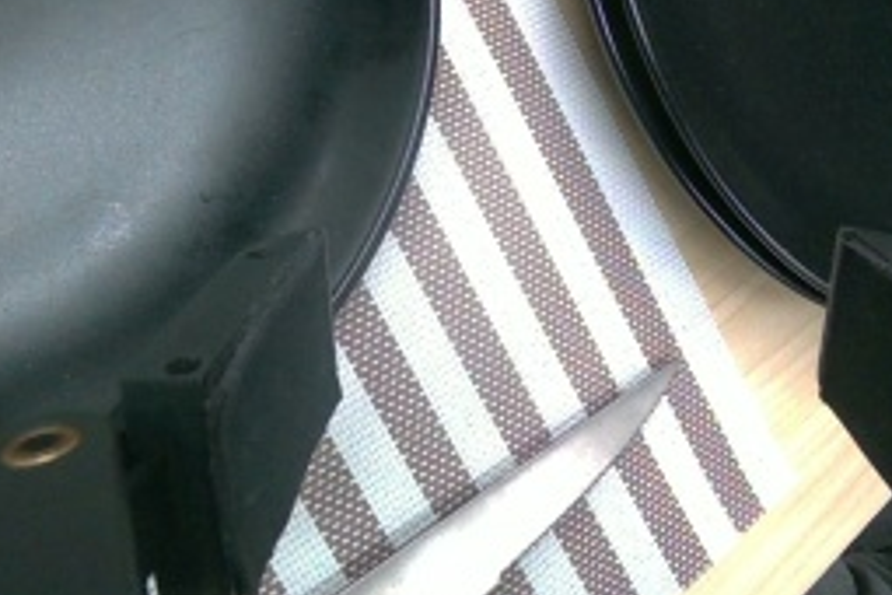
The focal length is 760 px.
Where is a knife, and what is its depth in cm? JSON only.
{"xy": [435, 579], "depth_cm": 16.6}
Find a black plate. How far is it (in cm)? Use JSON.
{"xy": [99, 5], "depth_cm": 14.7}
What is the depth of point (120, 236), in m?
0.142
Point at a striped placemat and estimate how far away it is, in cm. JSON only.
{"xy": [526, 299], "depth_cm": 18.8}
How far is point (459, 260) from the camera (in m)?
0.182
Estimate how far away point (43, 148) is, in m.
0.139
